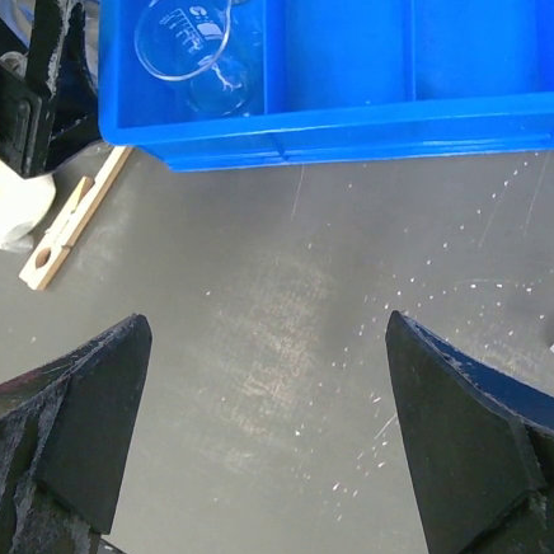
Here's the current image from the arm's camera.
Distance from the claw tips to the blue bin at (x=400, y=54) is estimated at 10.0 inches.
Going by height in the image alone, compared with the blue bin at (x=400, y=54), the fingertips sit lower.
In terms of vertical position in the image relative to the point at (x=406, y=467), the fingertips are further up.
